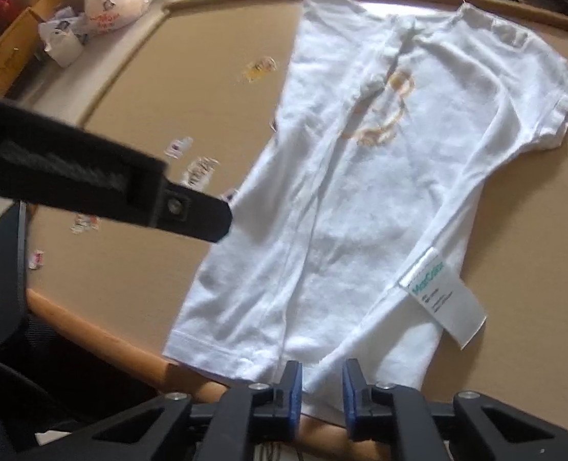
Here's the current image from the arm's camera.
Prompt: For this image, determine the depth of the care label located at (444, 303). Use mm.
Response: 173mm.

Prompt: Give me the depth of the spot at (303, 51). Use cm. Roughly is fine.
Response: 28cm.

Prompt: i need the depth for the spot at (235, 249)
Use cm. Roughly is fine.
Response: 21cm.

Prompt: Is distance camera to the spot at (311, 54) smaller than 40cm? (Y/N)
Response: Y.

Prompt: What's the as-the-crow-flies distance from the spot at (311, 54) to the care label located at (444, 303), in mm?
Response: 207mm.

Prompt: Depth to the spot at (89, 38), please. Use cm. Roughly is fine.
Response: 152cm.

